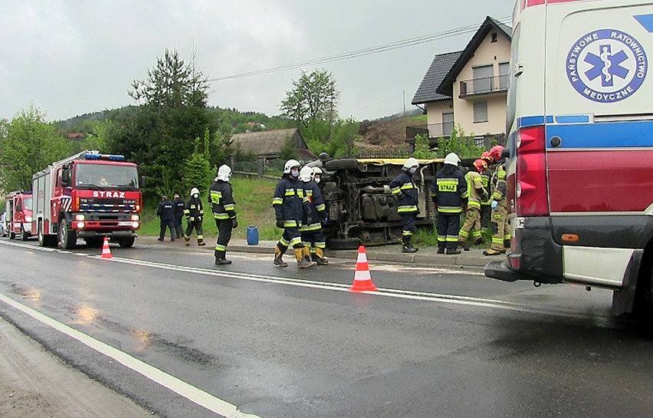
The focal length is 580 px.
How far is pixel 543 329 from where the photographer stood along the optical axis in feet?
17.5

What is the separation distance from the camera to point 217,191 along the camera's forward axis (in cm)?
1177

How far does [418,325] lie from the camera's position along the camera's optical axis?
18.6 ft

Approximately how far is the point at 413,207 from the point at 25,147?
4859cm

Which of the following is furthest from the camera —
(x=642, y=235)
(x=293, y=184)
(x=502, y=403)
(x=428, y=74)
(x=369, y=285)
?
(x=428, y=74)

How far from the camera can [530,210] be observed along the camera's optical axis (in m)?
4.78

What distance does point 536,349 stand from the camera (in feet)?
15.4

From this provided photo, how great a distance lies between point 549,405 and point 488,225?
9.61 metres

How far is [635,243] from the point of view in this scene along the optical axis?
446cm

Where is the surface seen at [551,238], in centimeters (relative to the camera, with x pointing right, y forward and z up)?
(182, 472, -24)

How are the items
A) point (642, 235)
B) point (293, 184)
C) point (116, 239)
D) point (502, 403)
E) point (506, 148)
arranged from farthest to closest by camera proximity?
point (116, 239) > point (293, 184) > point (506, 148) > point (642, 235) > point (502, 403)

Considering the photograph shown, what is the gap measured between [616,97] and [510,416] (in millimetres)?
2603

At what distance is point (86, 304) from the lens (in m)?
7.86

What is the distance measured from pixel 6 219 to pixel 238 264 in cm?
2816

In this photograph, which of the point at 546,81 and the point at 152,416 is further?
the point at 546,81

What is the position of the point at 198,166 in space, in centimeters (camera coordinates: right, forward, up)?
(-612, 2802, 206)

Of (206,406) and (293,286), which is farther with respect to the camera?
(293,286)

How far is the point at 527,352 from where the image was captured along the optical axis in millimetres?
4621

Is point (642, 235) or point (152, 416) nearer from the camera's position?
point (152, 416)

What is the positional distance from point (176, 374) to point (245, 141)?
209 ft

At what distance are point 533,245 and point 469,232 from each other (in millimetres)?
7239

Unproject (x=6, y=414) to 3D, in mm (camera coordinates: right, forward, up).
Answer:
(-2195, 4008, -1409)

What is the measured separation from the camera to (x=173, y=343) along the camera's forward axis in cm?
551
